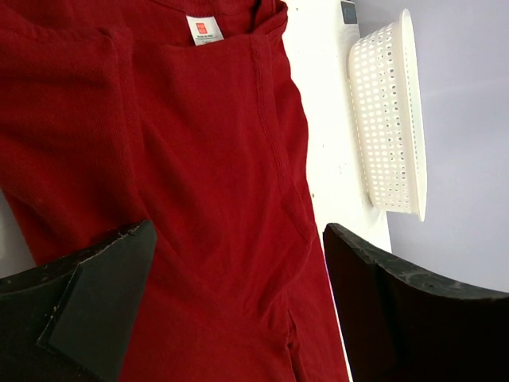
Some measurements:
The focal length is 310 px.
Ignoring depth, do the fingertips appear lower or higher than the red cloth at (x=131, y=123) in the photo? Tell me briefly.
The fingertips are lower in the photo.

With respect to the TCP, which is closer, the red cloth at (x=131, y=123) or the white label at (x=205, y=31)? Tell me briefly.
The red cloth is the closer one.

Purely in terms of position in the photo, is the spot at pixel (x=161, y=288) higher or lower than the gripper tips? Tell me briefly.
The spot at pixel (x=161, y=288) is lower in the photo.

